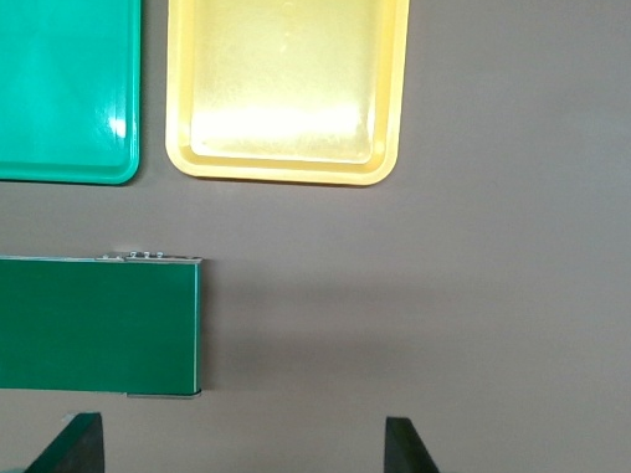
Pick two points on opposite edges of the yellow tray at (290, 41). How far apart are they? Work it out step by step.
Actual size ~ 26.4 cm
Edge pixels: (167, 64), (402, 70)
Size in the image = sqrt((402 - 167)**2 + (70 - 64)**2) = 235 px
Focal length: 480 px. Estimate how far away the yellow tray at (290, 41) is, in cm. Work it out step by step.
Distance from the camera = focal length * actual size / size in the image = 480 * 26.4 / 235 = 53.9 cm
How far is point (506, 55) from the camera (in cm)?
55.8
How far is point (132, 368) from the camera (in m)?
0.54
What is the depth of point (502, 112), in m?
0.57
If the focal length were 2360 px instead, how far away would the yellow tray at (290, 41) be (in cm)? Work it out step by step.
Distance from the camera = focal length * actual size / size in the image = 2360 * 26.4 / 235 = 265.1 cm
